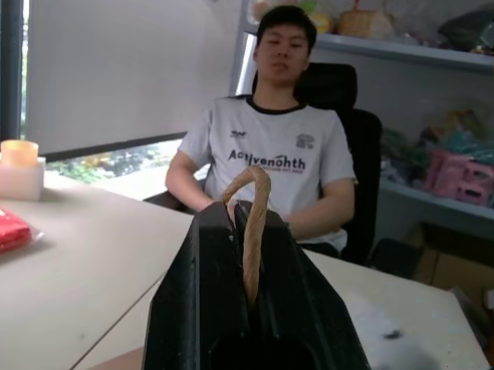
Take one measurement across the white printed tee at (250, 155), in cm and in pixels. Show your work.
Real size ≈ 48.4 cm
Endpoints: (180, 145), (352, 170)
Size in the image = √((352 - 180)² + (170 - 145)²) = 174 px
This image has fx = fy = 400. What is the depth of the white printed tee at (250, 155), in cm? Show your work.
Distance from the camera = focal length × real size / size in the image = 400 × 48.4 / 174 = 111.3 cm
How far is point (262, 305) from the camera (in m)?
0.061
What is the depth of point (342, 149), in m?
1.057
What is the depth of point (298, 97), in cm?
117.3
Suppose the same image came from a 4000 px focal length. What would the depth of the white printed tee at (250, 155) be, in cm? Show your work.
Distance from the camera = focal length × real size / size in the image = 4000 × 48.4 / 174 = 1112.6 cm
